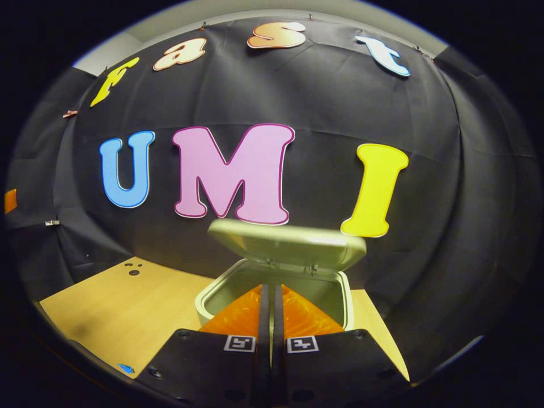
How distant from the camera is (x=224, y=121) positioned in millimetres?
439

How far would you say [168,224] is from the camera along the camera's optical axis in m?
0.555

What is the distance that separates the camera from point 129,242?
626 millimetres

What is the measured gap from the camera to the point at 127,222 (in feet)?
1.875

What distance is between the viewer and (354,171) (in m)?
0.434

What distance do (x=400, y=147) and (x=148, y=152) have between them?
774mm

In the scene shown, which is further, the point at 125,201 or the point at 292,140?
the point at 125,201

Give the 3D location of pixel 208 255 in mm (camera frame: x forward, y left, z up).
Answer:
(585, 222, -202)

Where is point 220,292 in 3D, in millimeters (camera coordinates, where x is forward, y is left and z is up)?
(255, 85, -164)

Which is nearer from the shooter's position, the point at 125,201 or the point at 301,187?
the point at 301,187

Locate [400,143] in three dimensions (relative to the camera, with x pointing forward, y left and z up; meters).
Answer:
(0.390, -0.365, 0.201)

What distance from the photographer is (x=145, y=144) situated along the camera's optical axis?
1.503 ft

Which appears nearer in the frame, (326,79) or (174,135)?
(326,79)

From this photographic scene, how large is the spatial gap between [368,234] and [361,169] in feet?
0.723

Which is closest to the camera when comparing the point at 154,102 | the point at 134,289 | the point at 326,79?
the point at 326,79

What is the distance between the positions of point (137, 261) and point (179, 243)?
1.269 ft

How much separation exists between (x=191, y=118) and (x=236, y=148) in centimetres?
18.8

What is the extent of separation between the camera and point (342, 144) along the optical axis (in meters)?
0.420

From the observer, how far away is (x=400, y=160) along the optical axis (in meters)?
0.399

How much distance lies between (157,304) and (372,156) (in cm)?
84.7

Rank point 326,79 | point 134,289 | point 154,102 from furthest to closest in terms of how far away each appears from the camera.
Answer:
point 134,289, point 154,102, point 326,79

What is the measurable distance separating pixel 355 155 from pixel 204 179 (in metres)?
0.418

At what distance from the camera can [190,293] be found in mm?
541
